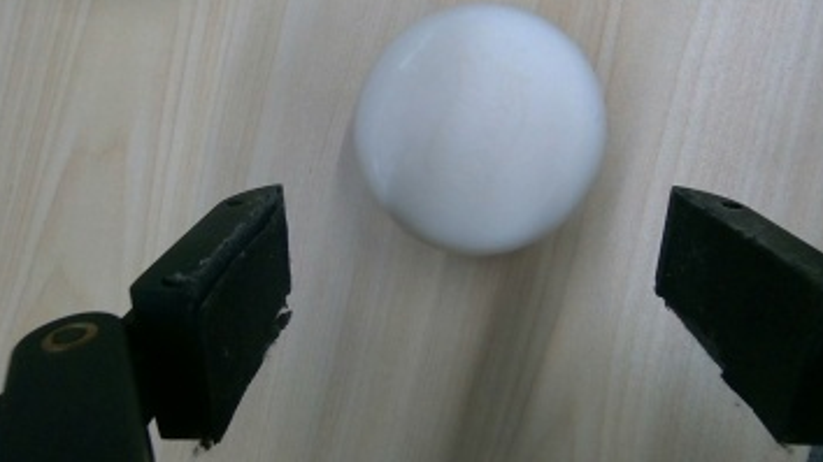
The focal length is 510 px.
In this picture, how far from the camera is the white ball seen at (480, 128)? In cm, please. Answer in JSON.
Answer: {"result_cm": 12.3}
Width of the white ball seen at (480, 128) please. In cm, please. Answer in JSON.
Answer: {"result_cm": 6.1}
